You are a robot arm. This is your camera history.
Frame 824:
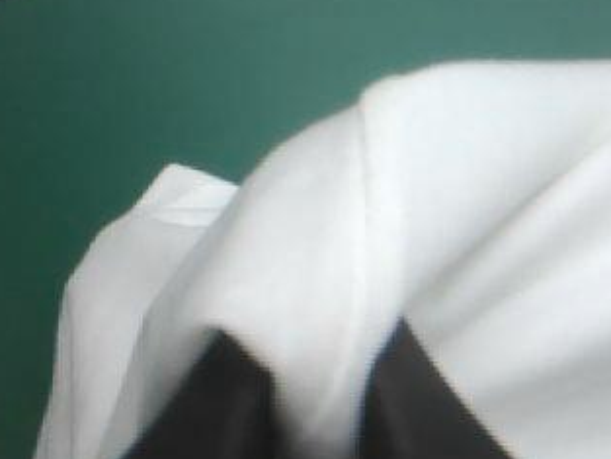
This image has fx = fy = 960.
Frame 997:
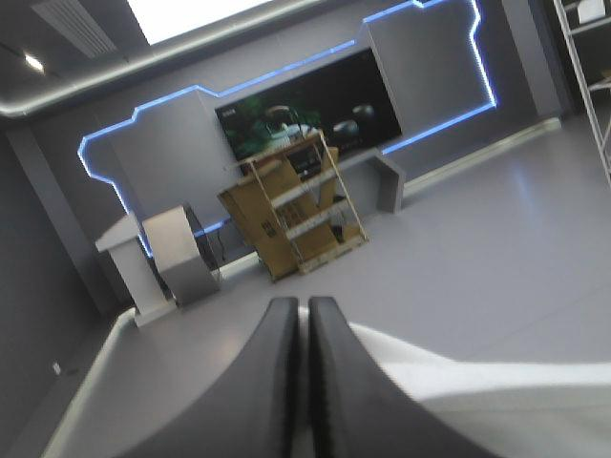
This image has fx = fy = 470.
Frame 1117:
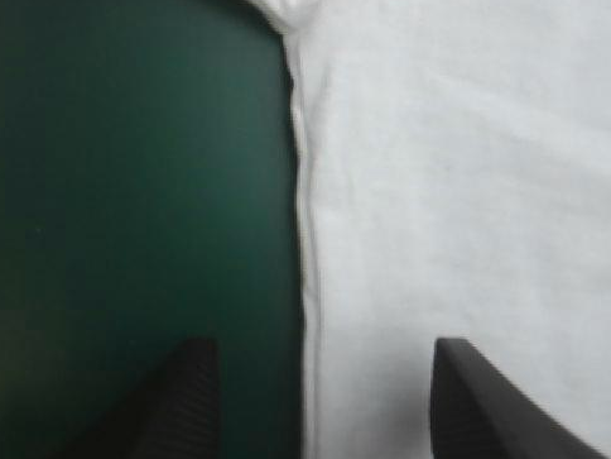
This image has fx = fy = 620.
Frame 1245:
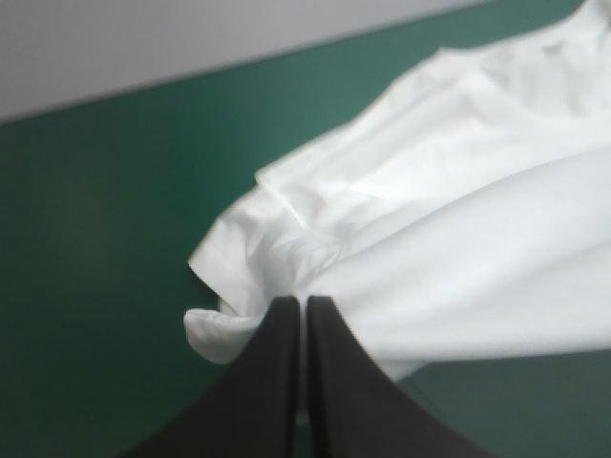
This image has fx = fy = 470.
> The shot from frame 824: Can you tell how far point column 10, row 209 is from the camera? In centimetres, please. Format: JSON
{"answer_cm": 26.5}
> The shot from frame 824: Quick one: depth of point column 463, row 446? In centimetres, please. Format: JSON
{"answer_cm": 8.7}
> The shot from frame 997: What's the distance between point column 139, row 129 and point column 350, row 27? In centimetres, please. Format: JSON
{"answer_cm": 239.6}
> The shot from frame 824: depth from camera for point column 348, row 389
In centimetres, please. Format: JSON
{"answer_cm": 10.6}
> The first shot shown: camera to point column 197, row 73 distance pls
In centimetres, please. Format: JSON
{"answer_cm": 27.5}
